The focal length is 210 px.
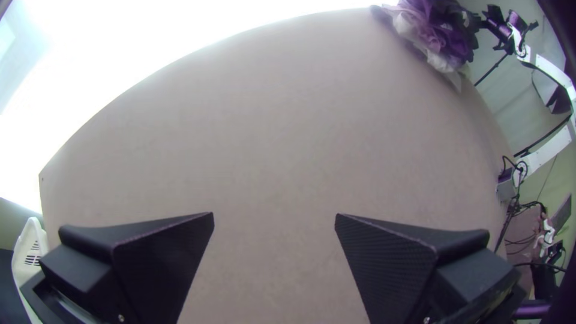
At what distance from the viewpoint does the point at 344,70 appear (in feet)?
1.121

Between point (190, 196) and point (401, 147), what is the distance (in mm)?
332

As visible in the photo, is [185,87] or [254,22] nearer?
[185,87]

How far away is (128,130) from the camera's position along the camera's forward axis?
0.270 m

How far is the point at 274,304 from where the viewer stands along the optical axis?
8.44 inches

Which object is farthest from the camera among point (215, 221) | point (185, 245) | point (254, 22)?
point (254, 22)

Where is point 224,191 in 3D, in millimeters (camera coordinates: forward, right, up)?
(255, -62, -32)

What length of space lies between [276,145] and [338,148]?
9.0cm

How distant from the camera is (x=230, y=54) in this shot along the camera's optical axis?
33.2cm

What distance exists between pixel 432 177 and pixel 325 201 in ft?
0.709

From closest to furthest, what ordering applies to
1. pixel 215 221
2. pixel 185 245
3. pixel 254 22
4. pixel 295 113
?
pixel 185 245 < pixel 215 221 < pixel 295 113 < pixel 254 22

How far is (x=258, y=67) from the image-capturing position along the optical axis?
0.325 metres

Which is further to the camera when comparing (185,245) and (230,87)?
(230,87)

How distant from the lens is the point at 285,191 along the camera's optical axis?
0.262 m

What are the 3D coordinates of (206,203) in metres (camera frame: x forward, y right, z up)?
(0.248, -0.085, -0.047)

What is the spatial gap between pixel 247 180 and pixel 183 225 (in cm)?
18.6

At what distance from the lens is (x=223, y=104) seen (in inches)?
11.64

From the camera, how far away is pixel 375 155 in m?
0.289

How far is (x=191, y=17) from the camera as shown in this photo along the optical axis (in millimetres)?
356

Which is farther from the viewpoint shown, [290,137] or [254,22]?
[254,22]

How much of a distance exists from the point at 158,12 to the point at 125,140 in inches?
11.30

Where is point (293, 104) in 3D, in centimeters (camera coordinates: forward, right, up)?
(30.5, 3.1, 9.3)

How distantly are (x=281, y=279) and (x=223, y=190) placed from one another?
134 mm
